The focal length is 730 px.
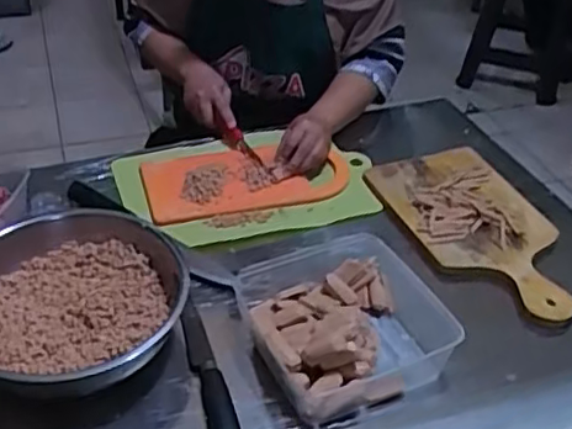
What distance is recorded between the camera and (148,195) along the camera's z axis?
3.800 ft

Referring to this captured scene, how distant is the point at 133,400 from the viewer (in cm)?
76.6

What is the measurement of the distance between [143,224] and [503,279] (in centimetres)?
45.5

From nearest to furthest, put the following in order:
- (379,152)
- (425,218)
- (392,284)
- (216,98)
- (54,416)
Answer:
1. (54,416)
2. (392,284)
3. (425,218)
4. (216,98)
5. (379,152)

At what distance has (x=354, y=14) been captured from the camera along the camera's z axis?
119.2 centimetres

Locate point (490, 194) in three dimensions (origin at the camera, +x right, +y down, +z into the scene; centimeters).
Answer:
(28.6, -2.9, 103.8)

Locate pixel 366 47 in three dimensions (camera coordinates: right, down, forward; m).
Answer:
(0.135, -0.281, 1.233)

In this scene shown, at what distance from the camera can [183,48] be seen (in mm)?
1253

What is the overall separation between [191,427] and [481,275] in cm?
42.0

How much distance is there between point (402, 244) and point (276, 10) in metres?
0.436

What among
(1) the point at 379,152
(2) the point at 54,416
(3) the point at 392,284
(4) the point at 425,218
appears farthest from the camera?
(1) the point at 379,152

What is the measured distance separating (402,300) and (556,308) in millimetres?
182

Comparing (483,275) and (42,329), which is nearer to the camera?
(42,329)

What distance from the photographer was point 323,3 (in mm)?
1171

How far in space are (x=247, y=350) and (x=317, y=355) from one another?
0.424ft

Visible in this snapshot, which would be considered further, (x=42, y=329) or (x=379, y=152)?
(x=379, y=152)

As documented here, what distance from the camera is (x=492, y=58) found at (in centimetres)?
281.3

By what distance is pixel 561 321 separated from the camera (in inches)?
34.54

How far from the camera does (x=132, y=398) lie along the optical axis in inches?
30.21

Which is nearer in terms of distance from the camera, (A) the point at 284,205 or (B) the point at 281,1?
(A) the point at 284,205

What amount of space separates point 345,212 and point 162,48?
513 mm

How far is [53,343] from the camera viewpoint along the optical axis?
77.7cm

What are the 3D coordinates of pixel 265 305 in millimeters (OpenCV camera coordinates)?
(-24, 107, 858)
